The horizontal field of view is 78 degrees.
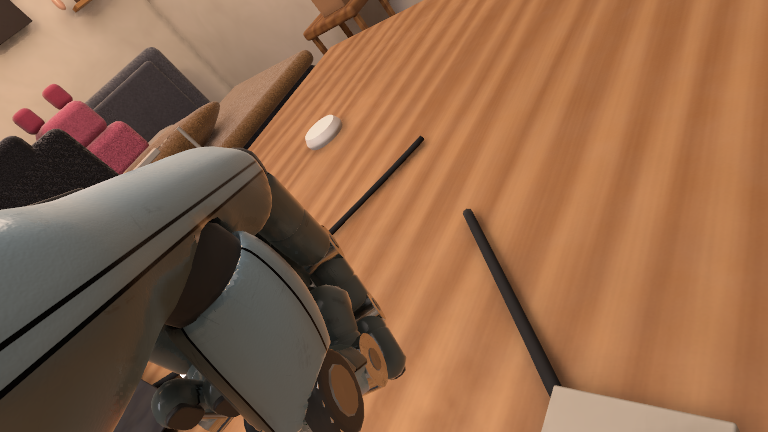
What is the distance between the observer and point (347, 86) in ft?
3.957

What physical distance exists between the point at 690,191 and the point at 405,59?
777 millimetres

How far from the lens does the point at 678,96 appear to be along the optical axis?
0.497 m

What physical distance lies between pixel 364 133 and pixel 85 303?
88.9 centimetres

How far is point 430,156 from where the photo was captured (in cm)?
72.2

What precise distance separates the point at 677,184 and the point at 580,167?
0.342ft

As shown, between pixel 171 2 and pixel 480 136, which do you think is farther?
pixel 171 2

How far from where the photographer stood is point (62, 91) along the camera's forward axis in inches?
91.58

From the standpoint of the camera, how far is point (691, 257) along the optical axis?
1.226ft

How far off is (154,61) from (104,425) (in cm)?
377.9

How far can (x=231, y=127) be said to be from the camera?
234.1cm

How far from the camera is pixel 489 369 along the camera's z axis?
41.6 centimetres

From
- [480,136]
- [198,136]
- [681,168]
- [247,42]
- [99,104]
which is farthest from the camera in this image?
[247,42]

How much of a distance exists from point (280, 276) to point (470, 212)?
463mm

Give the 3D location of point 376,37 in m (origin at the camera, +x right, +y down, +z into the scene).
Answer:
(-0.021, -0.507, 1.349)

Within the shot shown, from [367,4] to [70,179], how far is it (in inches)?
74.94

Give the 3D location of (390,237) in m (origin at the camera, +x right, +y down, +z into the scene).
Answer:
(0.009, 0.029, 0.642)

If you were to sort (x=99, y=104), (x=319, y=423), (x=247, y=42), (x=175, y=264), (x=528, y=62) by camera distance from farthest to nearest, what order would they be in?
1. (x=247, y=42)
2. (x=99, y=104)
3. (x=528, y=62)
4. (x=319, y=423)
5. (x=175, y=264)

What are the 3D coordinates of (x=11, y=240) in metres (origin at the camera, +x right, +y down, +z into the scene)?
(-0.050, 0.003, 0.063)

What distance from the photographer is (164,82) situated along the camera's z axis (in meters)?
3.321

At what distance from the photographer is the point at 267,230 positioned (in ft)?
0.551

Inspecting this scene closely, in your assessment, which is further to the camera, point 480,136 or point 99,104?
point 99,104

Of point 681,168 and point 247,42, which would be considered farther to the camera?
point 247,42
